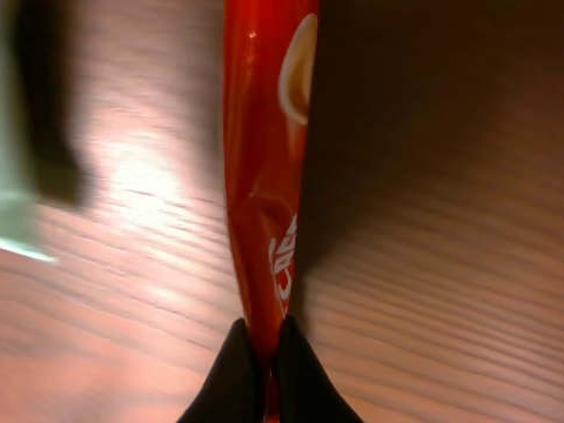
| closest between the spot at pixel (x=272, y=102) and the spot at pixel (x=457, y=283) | the spot at pixel (x=272, y=102) |
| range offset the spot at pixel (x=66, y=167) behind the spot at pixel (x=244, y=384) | 3 cm |
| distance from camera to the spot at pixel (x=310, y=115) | 9 cm |
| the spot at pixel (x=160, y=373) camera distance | 13 cm |
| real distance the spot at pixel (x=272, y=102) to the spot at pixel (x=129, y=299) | 8 cm |
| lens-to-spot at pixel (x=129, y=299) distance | 11 cm |
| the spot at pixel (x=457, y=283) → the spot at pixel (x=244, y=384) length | 8 cm |
